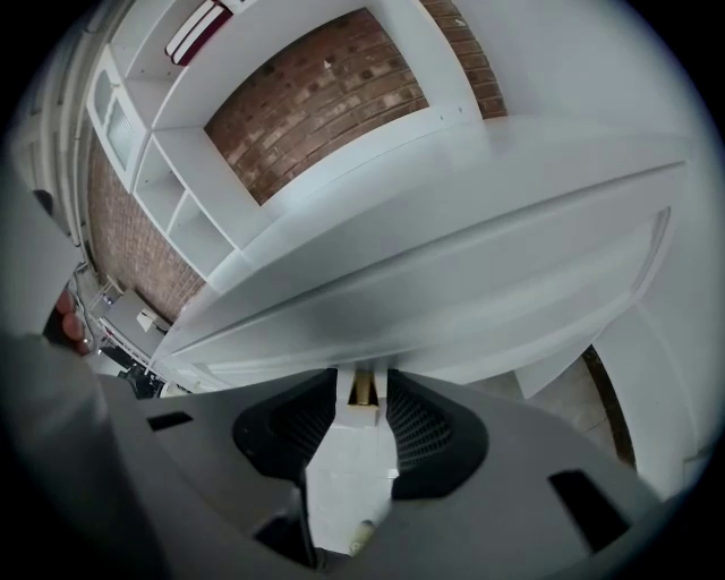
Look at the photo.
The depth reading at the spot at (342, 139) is 19 inches.
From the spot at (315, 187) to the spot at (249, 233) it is 11 inches.
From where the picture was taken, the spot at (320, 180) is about 20 inches away.
